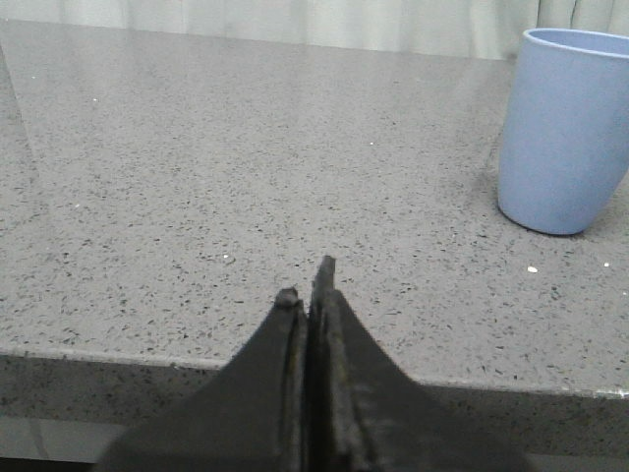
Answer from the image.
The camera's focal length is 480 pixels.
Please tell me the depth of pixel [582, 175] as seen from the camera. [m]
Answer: 0.26 metres
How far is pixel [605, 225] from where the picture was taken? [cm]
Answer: 30 centimetres
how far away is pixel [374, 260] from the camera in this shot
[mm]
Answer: 251 millimetres
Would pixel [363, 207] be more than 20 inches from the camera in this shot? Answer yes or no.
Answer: No
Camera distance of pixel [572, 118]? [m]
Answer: 0.24 metres
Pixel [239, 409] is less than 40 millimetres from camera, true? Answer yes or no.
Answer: No
